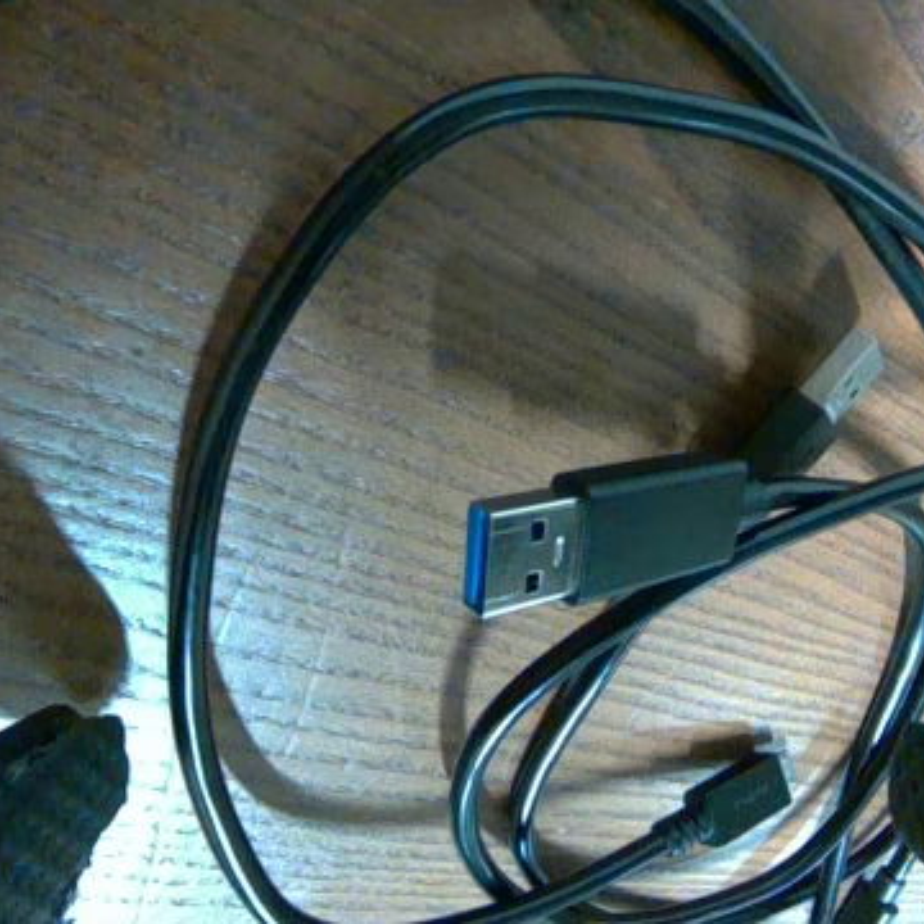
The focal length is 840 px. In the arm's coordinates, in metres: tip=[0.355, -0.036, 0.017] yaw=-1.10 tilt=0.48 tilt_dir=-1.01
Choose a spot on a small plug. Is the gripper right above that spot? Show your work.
Small plug: at (740, 789)
Spot straight below the gripper: (416, 629)
Offset right in the picture ≈ 0.058 m
Offset up in the picture ≈ -0.049 m
Picture right, in the arm's axes = (cos(yaw), sin(yaw)) = (cos(-1.10), sin(-1.10)) = (0.454, -0.891)
Picture up, in the arm's axes = (-sin(yaw), cos(yaw)) = (0.891, 0.454)
Move = offset right × picture right + offset up × picture up = 0.058 × (0.454, -0.891) + (-0.049) × (0.891, 0.454) = (-0.017, -0.074) m
New position = tip + move = (0.355, -0.036) + (-0.017, -0.074) = (0.338, -0.110) m
Length of the move = √((-0.017)² + (-0.074)²) = 0.076 m
Lined up (within 0.02 m)? 0.076 ≥ 0.02, so no
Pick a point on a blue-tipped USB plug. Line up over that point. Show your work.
Blue-tipped USB plug: at (604, 535)
Spot straight below the gripper: (416, 629)
Offset right in the picture ≈ 0.013 m
Offset up in the picture ≈ 0.024 m
Picture right, in the arm's axes = (cos(yaw), sin(yaw)) = (cos(-1.10), sin(-1.10)) = (0.454, -0.891)
Picture up, in the arm's axes = (-sin(yaw), cos(yaw)) = (0.891, 0.454)
Move = offset right × picture right + offset up × picture up = 0.013 × (0.454, -0.891) + 0.024 × (0.891, 0.454) = (0.027, -0.001) m
New position = tip + move = (0.355, -0.036) + (0.027, -0.001) = (0.382, -0.037) m
Length of the move = √(0.027² + (-0.001)²) = 0.027 m
Lined up already (within 0.02 m)? 0.027 ≥ 0.02, so no
